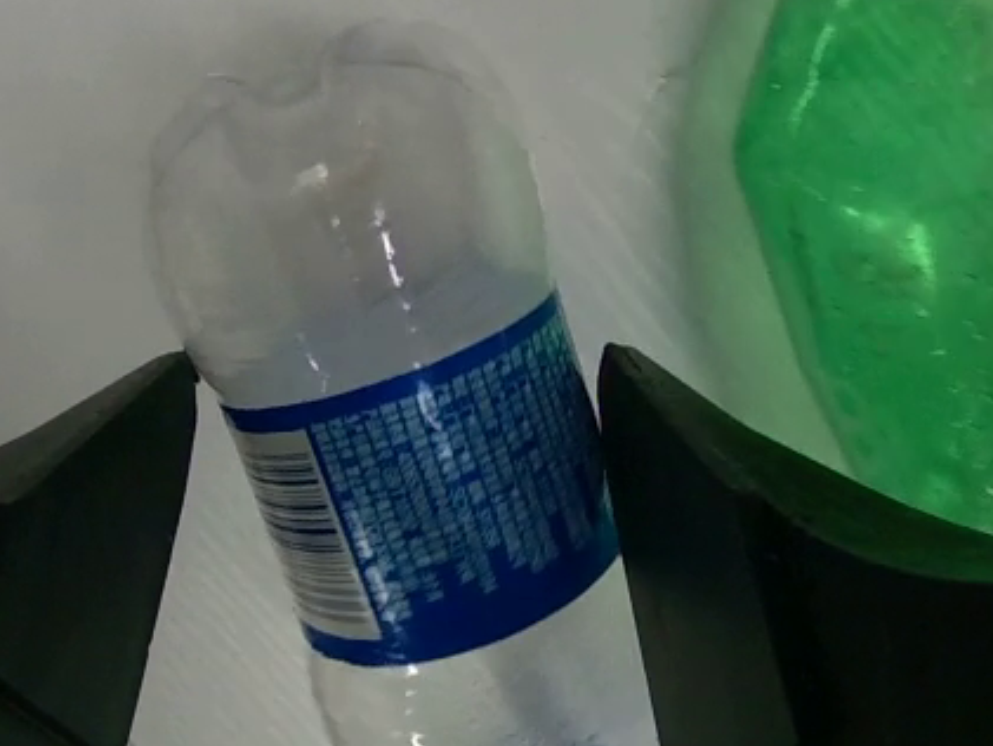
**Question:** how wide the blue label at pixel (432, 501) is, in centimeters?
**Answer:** 4.8

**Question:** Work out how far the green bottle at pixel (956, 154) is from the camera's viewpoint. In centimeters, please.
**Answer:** 12.6

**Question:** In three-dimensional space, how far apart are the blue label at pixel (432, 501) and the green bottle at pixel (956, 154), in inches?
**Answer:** 3.4

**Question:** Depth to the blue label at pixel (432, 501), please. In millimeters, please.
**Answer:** 122

